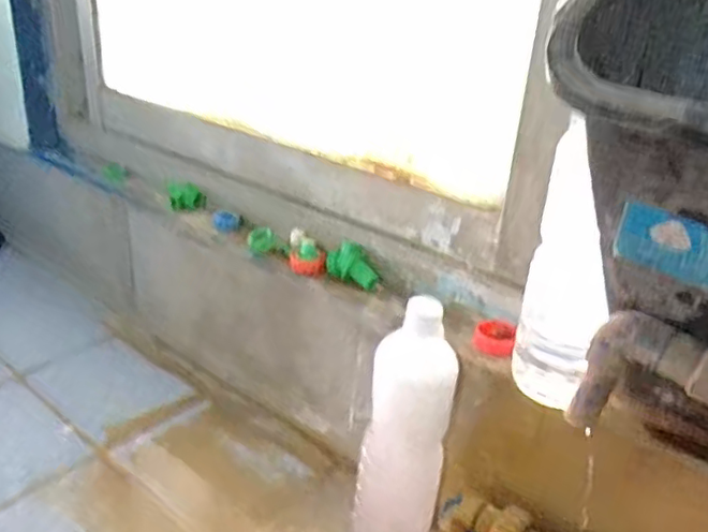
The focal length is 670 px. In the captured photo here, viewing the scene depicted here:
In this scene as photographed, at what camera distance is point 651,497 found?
53.8 centimetres

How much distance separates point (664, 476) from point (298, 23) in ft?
2.743

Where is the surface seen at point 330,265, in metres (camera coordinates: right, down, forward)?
(-0.025, -0.001, 0.713)

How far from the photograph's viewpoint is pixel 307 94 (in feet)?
3.665

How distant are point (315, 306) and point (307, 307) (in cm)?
1.1

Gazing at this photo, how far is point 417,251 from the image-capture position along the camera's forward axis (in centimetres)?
68.7

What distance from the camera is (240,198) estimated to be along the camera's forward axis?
833 mm

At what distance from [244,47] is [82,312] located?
18.73 inches

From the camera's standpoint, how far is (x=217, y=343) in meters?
0.873

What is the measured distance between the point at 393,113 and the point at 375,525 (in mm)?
712

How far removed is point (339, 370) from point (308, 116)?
543mm

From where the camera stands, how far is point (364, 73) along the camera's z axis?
1110mm

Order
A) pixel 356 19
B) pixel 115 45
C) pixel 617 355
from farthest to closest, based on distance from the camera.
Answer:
pixel 356 19 > pixel 115 45 > pixel 617 355

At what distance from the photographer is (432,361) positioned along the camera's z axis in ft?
1.874

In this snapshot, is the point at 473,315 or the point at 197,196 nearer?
the point at 473,315

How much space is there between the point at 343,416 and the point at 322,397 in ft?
0.116

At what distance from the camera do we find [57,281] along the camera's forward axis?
1.037 metres

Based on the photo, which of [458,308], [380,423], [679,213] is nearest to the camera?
[679,213]

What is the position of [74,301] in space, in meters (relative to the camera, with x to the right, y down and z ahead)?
(-0.425, 0.055, 1.018)

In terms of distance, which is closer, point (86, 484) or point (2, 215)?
point (86, 484)

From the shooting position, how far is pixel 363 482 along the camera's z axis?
0.651 m

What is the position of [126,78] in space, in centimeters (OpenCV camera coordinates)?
(-32.7, -26.9, 96.2)

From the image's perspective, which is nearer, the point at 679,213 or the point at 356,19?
the point at 679,213
